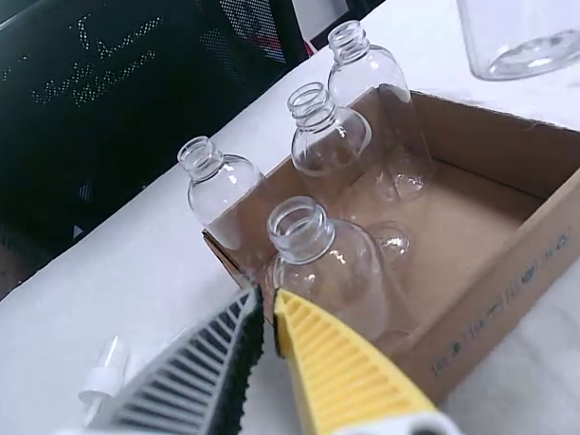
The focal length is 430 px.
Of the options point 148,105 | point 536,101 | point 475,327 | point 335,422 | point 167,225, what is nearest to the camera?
point 335,422

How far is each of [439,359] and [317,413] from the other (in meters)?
0.110

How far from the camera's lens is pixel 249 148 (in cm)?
44.6

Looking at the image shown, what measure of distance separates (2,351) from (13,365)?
0.130 ft

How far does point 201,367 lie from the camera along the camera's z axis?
0.322 feet

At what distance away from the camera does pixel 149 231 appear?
426 millimetres

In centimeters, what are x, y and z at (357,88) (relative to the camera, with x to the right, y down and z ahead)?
(4.0, -7.7, 25.5)

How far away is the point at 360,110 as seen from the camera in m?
0.261

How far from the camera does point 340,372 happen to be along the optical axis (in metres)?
0.099

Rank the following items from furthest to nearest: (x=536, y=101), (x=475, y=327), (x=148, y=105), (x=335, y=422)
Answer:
(x=148, y=105) → (x=536, y=101) → (x=475, y=327) → (x=335, y=422)

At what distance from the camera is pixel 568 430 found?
0.172 meters

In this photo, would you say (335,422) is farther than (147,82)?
No

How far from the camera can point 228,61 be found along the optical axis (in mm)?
623

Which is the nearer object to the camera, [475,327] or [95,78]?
[475,327]

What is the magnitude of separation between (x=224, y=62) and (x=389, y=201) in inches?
16.41

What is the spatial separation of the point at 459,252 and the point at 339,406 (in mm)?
189

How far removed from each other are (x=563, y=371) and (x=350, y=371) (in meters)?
0.141

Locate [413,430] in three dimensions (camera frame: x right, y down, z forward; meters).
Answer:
(0.022, 0.038, 0.076)

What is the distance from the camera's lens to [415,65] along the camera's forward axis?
40.5 centimetres

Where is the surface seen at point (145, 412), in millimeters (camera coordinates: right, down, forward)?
(-29, 39, 86)

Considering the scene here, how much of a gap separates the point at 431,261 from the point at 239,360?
18.4 centimetres

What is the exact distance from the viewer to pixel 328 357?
0.105 metres

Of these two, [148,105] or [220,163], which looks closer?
[220,163]
